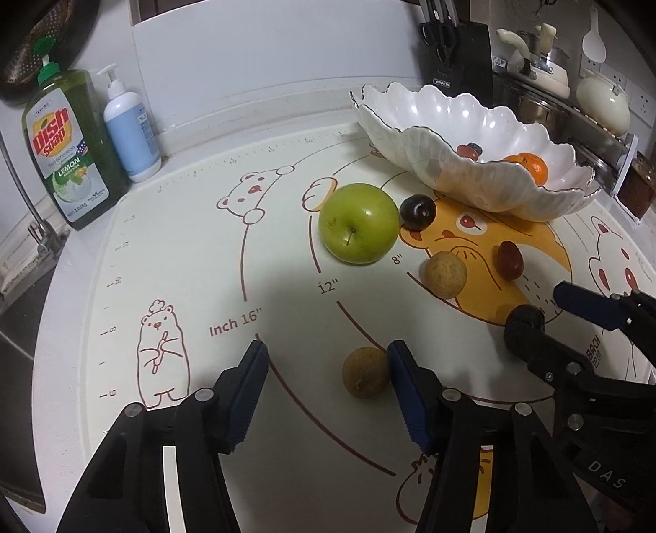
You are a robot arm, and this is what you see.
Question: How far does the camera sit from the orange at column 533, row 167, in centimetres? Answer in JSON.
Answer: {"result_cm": 19.8}

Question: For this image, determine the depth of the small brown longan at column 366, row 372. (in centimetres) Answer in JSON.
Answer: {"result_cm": 10.0}

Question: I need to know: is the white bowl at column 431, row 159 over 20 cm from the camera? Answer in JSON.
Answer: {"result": false}

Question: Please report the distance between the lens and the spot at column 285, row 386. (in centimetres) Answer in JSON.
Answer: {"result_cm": 11.6}

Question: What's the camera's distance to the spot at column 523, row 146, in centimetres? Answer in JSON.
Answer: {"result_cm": 25.6}

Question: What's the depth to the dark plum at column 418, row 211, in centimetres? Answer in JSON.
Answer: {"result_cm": 17.0}

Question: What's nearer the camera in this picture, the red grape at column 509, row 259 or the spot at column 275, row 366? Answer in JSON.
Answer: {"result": "spot at column 275, row 366"}

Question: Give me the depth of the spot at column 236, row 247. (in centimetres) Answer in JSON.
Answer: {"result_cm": 18.1}

